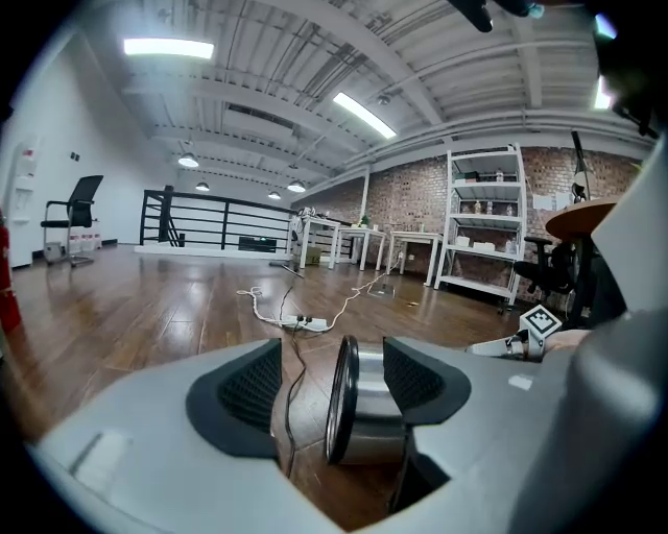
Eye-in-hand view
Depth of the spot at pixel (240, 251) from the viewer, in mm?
2519 millimetres.
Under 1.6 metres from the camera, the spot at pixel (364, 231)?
Nope.
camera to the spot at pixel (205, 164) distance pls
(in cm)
405.3 centimetres.
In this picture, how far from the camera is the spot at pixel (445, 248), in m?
1.836 metres.
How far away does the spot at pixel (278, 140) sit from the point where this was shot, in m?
3.341 metres.
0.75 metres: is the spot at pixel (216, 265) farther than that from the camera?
Yep.
